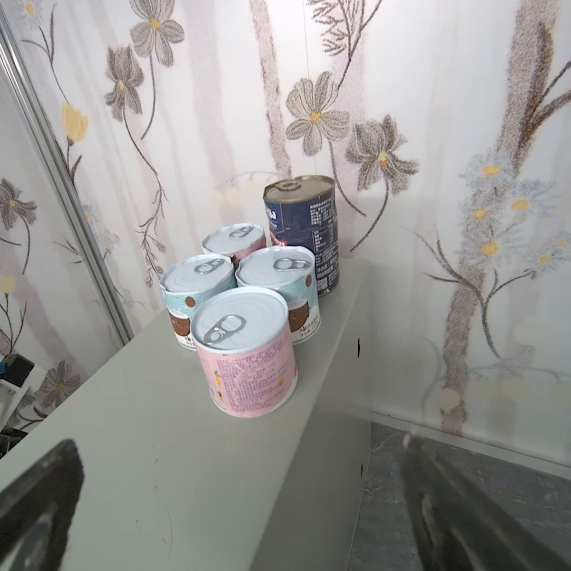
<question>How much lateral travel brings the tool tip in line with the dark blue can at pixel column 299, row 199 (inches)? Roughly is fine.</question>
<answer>2in to the right</answer>
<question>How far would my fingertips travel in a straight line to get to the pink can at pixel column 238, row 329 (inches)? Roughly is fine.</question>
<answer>6in</answer>
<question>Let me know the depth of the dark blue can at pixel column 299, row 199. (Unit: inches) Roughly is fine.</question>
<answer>12in</answer>
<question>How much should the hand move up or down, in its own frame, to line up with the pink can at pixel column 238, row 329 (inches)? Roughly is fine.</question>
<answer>2in down</answer>
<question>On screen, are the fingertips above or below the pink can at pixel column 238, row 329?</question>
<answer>below</answer>
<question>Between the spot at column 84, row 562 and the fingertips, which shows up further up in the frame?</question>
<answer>the fingertips</answer>
